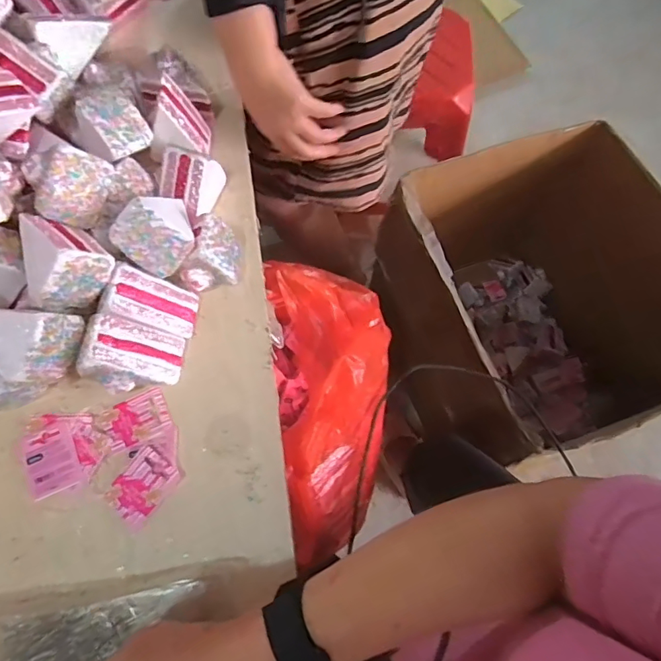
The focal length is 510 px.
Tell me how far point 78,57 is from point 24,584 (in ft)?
1.82

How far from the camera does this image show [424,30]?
72.2 centimetres

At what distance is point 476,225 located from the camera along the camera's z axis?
1869 millimetres

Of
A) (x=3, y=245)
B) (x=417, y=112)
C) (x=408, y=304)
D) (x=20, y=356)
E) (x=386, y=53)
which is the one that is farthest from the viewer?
(x=417, y=112)

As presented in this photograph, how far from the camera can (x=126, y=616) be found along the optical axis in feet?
1.42

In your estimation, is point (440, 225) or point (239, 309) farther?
point (440, 225)

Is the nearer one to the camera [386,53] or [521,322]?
[386,53]

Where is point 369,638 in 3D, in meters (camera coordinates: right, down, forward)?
(0.024, 0.187, 0.308)

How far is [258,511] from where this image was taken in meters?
0.47

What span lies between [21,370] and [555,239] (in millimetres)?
1547

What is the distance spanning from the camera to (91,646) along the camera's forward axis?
42.4 centimetres

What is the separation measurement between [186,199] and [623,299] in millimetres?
1367

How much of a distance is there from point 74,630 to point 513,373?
1261mm

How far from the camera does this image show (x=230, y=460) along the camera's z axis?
49.2 centimetres

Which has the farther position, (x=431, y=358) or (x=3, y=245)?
(x=431, y=358)

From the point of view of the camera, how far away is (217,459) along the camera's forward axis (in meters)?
0.49

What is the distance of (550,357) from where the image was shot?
4.779ft

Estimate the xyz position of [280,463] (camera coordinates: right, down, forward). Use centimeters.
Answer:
(-4.8, 12.9, 49.1)

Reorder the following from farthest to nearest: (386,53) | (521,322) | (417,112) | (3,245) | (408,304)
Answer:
1. (521,322)
2. (417,112)
3. (408,304)
4. (386,53)
5. (3,245)

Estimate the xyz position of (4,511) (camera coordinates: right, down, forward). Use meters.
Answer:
(-0.301, 0.167, 0.467)

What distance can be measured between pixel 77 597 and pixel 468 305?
1264 mm

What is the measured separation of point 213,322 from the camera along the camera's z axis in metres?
0.54

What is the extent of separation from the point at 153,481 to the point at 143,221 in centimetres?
24.4
